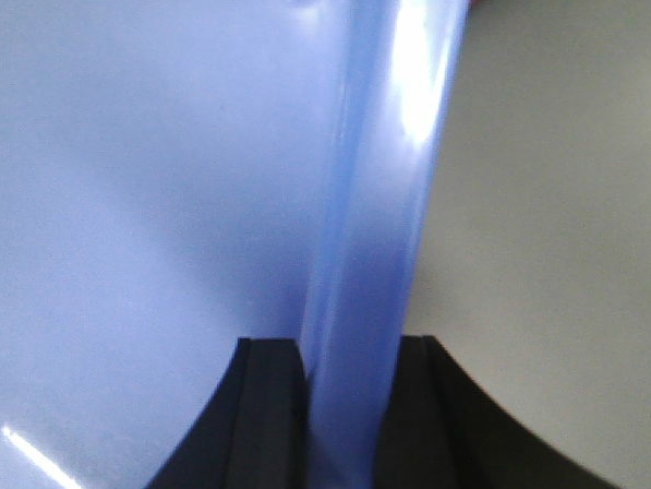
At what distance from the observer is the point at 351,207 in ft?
0.361

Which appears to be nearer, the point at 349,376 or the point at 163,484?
the point at 163,484

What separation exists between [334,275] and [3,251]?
112 mm

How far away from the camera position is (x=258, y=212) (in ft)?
0.508

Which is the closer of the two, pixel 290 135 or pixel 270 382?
pixel 270 382

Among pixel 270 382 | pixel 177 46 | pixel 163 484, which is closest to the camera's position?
pixel 163 484

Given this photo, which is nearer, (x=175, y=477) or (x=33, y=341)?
(x=175, y=477)

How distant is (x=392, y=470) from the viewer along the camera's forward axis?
7.4 centimetres

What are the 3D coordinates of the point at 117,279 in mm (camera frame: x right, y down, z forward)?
(-62, 11, 162)

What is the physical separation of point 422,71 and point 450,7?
0.038 ft

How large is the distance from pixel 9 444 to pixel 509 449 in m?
0.168

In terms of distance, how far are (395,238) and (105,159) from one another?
3.81 inches

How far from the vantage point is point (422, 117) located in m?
0.096

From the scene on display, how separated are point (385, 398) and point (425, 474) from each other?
0.72 inches

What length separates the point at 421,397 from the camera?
0.089 meters

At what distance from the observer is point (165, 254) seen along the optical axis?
0.159m

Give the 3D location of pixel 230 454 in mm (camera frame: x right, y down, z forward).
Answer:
(-13, 29, 75)

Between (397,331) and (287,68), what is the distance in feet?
0.264

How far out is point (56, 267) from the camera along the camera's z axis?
0.162 m

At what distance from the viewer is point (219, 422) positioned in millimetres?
83

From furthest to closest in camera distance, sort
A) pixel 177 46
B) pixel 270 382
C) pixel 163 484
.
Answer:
pixel 177 46 > pixel 270 382 > pixel 163 484

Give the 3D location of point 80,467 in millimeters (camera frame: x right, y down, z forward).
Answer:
(-79, 72, 177)

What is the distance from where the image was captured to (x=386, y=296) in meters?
0.099
